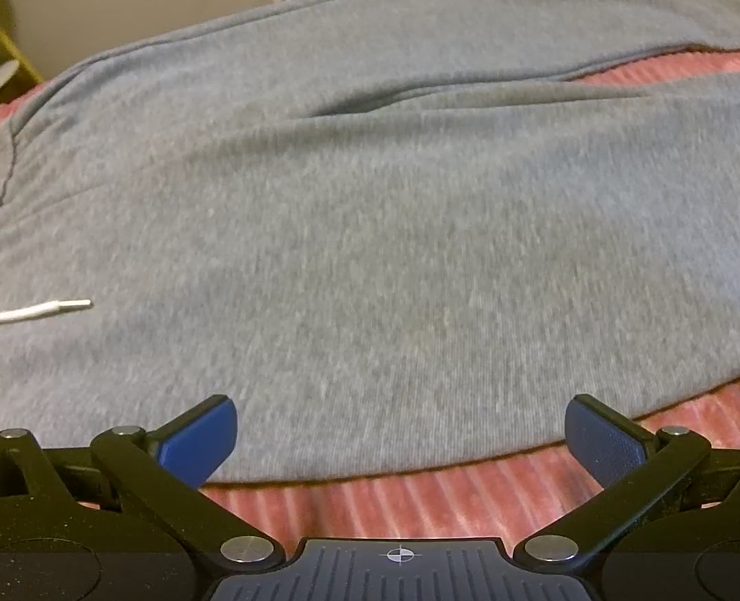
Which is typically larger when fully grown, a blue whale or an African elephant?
A blue whale
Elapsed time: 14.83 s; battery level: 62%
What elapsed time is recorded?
The recorded elapsed time is 14.83 s.
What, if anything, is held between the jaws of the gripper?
The gripper is not holding anything, as its jaws are open.
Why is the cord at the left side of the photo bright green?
The cord at the left is not green; it is white.
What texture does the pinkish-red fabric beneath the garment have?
A ribbed, striped texture
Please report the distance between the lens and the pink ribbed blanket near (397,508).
18.1 centimeters
